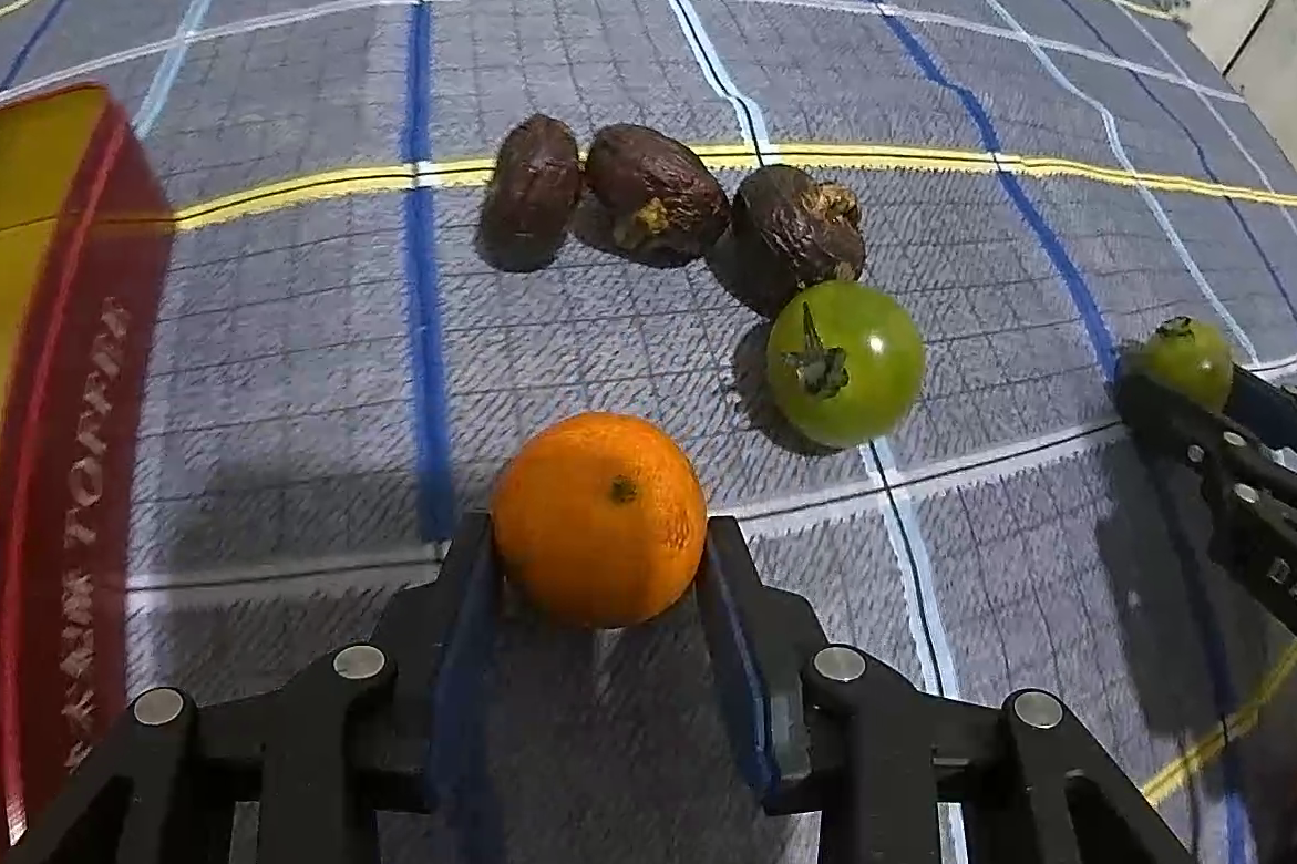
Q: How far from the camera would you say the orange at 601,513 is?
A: 10 centimeters
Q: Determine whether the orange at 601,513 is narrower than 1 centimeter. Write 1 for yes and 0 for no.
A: 0
